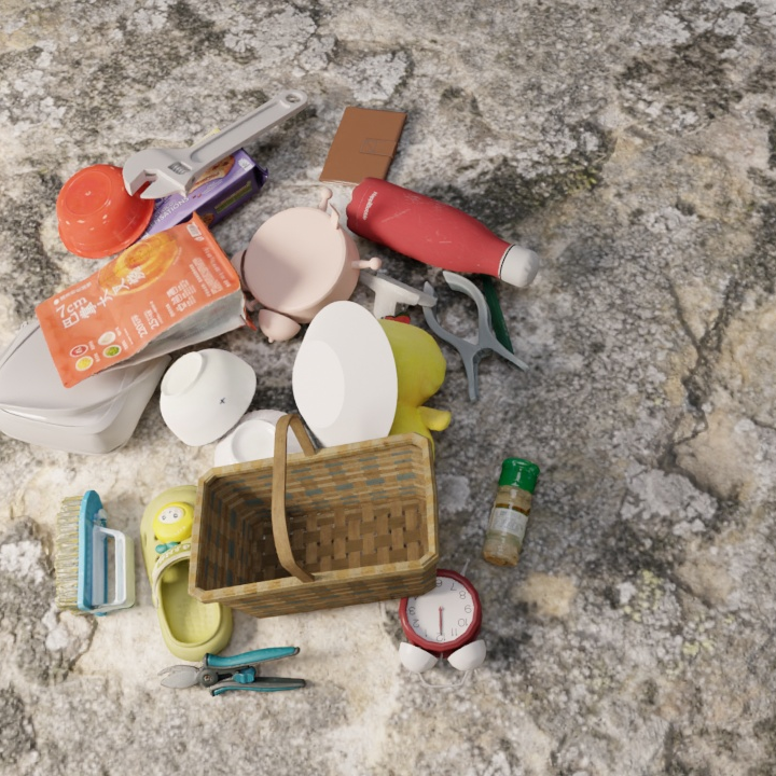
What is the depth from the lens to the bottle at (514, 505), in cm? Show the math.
Edge pixels: (524, 458), (498, 566)
Real size across the view ≈ 11.6 cm
Size in the image = sqrt((524 - 498)^2 + (566 - 458)^2) = 111 px
Focal length ≈ 990 px
Depth = focal length * real size / size in the image = 990 * 11.6 / 111 = 103.5 cm
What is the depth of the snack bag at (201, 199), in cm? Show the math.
Edge pixels: (144, 236), (260, 165)
Real size across the view ≈ 16.9 cm
Size in the image = sqrt((260 - 144)^2 + (236 - 165)^2) = 136 px
Depth = focal length * real size / size in the image = 990 * 16.9 / 136 = 123.0 cm
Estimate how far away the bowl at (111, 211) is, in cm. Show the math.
Edge pixels: (55, 211), (154, 211)
Real size across the view ≈ 11.9 cm
Size in the image = 154 - 55 = 99 px
Depth = focal length * real size / size in the image = 990 * 11.9 / 99 = 119.0 cm
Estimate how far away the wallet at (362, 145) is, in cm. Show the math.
Edge pixels: (377, 109), (352, 184)
Real size across the view ≈ 10.1 cm
Size in the image = sqrt((377 - 352)^2 + (184 - 109)^2) = 79 px
Depth = focal length * real size / size in the image = 990 * 10.1 / 79 = 126.6 cm
